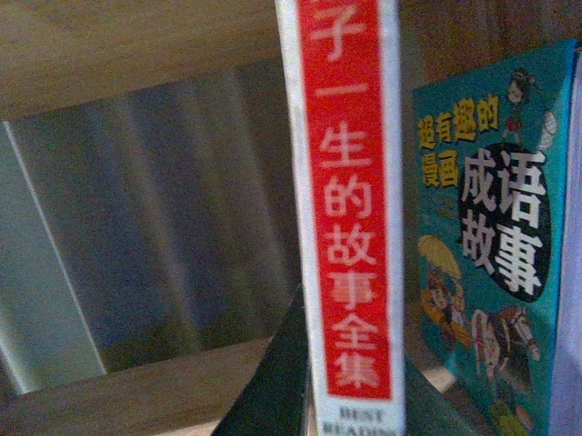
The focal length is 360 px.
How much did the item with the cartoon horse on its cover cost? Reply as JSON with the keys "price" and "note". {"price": null, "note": "The photo doesn't show what it cost, so I can't tell."}
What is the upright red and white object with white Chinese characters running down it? It looks like a book seen from its spine.
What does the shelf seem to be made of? The shelf seems to be made of wood.
Work out which of the spot at pixel 176,280 and the spot at pixel 506,281 is closer to the camera. spot at pixel 506,281
Check: the teal-covered book at pixel 496,245 nearer than 10 centimetres to camera? Return a boolean. false
The spot at pixel 235,142 and the spot at pixel 99,36: which is further from the camera? spot at pixel 235,142
